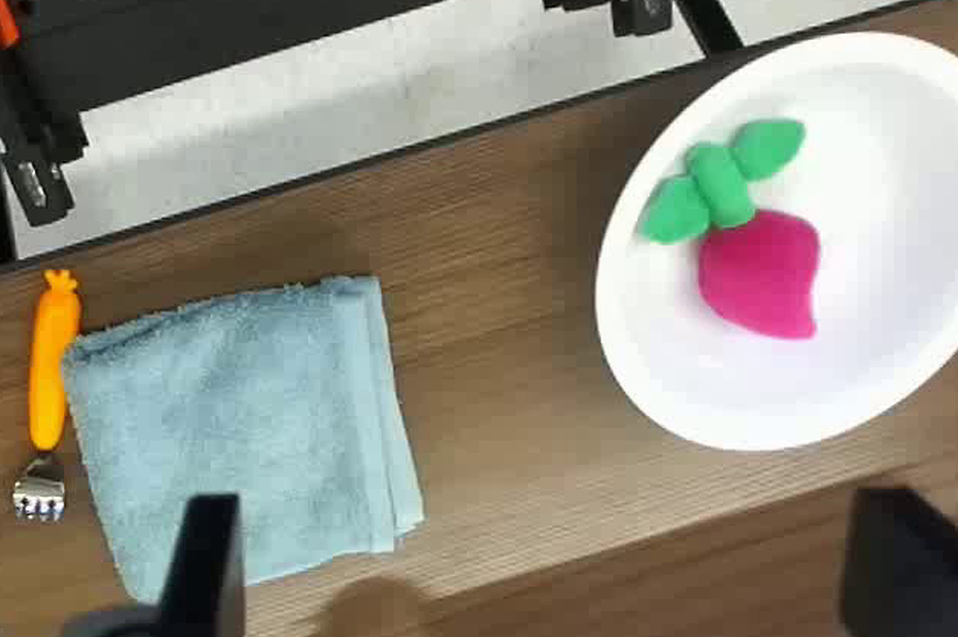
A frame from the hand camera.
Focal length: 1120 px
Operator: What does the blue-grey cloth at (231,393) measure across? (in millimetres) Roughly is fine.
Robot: Around 160 mm.
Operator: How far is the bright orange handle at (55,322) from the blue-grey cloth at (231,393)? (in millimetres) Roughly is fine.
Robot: Around 90 mm.
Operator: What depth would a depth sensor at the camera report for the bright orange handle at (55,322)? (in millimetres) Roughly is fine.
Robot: Around 535 mm.
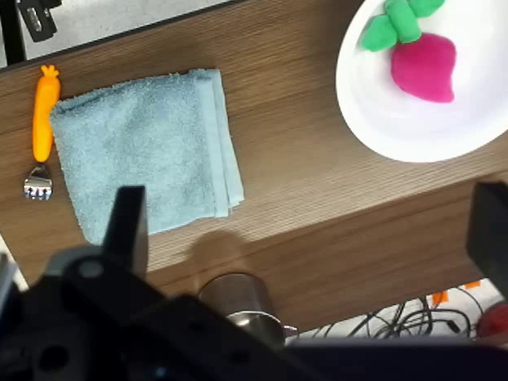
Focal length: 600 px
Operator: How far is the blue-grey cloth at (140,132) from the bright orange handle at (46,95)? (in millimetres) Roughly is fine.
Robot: Around 90 mm.
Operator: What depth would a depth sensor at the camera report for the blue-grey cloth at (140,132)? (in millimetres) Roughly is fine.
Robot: Around 551 mm.
